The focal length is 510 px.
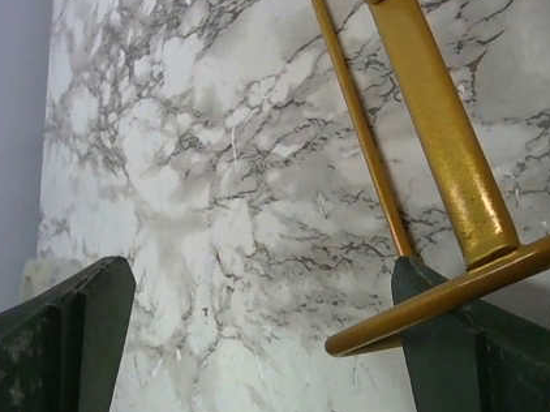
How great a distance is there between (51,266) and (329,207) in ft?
1.25

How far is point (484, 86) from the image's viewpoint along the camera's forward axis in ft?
0.49

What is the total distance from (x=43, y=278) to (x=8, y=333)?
427mm

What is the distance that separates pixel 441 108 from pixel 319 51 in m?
0.12

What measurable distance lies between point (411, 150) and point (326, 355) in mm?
86

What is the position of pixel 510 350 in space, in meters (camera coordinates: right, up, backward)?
(0.036, -0.022, -0.078)

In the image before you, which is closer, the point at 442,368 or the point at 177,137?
the point at 442,368

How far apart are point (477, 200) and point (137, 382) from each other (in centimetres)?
33.2

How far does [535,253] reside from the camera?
0.09 meters

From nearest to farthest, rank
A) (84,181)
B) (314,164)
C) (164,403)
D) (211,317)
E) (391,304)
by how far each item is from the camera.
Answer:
(391,304) → (314,164) → (211,317) → (164,403) → (84,181)

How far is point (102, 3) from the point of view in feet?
1.62

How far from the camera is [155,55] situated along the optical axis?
37.0 centimetres

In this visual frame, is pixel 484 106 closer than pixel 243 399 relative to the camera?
Yes

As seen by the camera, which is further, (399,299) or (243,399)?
(243,399)

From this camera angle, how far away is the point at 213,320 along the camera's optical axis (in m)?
0.28

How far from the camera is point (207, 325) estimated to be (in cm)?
28.3

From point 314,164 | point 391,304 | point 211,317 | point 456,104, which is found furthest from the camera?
point 211,317

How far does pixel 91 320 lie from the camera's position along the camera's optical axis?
0.390 feet

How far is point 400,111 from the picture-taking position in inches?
6.90

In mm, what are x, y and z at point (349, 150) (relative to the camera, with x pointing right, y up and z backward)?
(29, 21, -195)

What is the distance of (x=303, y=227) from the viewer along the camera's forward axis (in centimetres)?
21.7

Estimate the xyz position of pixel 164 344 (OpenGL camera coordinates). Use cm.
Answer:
(-7.1, -9.0, -33.2)

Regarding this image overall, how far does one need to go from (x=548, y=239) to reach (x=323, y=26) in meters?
0.15
